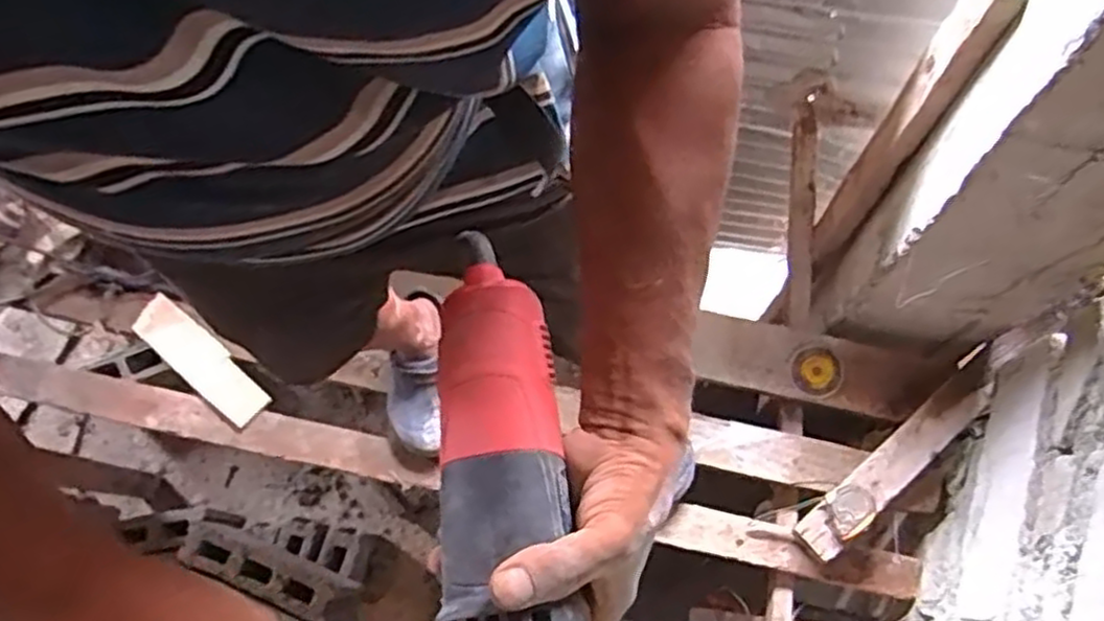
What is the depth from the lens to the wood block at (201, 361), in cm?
126.8
